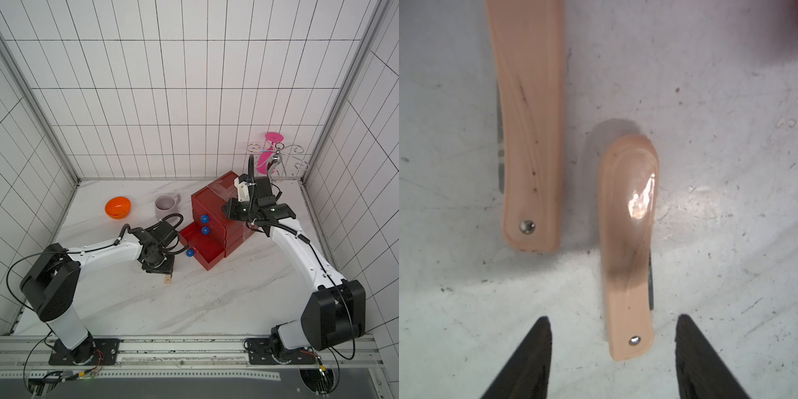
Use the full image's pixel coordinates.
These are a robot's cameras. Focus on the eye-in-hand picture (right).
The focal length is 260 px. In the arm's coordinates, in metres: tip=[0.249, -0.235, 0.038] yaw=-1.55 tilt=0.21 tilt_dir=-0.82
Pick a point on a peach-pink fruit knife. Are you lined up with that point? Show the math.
Peach-pink fruit knife: at (628, 235)
Spot straight below the gripper: (593, 280)
Error right in the image ≈ 0.012 m
Error up in the image ≈ 0.026 m
Image right, in the arm's axes = (cos(yaw), sin(yaw)) = (cos(-1.55), sin(-1.55)) = (0.021, -1.000)
Image up, in the arm's axes = (-sin(yaw), cos(yaw)) = (1.000, 0.021)
Move = error right * image right + error up * image up = 0.012 * (0.021, -1.000) + 0.026 * (1.000, 0.021) = (0.026, -0.011) m
Target = tip + move = (0.249, -0.235) + (0.026, -0.011) = (0.275, -0.246) m
Length of the move = sqrt(0.026^2 + (-0.011)^2) = 0.028 m
Lined up (within 0.02 m)? 0.028 >= 0.02, so no
